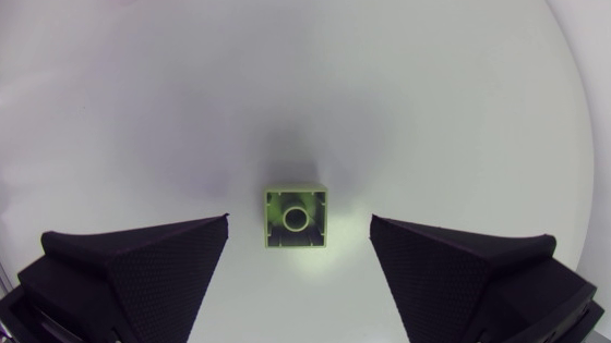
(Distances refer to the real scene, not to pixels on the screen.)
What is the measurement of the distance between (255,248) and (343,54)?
130mm

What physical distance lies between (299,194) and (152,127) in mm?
100

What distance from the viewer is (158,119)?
13.1cm

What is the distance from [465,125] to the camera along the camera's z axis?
14.9cm

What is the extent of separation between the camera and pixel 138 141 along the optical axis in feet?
0.431

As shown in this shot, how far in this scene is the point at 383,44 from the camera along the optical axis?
139 millimetres

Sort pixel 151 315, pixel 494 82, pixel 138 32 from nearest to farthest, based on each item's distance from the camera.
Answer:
pixel 151 315 → pixel 138 32 → pixel 494 82

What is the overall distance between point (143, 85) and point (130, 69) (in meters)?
0.019

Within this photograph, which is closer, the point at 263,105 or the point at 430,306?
the point at 430,306

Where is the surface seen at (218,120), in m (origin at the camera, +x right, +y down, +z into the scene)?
(-0.050, -0.029, 0.135)

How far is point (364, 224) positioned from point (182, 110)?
131 mm

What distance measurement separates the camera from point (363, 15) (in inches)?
5.33

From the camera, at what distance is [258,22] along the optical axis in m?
0.130

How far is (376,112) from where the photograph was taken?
143mm

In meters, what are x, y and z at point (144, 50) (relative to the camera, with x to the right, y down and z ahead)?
(-0.107, -0.079, 0.125)

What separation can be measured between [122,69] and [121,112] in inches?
1.23

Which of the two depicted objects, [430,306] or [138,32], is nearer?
[430,306]

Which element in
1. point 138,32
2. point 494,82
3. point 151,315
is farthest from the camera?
point 494,82

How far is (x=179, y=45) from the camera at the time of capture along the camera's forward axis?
0.127m

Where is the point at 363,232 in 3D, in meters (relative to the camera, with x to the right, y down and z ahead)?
(0.037, 0.039, 0.150)

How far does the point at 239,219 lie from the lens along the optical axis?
14.2 centimetres

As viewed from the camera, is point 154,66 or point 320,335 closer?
point 154,66

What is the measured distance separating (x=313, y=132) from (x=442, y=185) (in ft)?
0.314
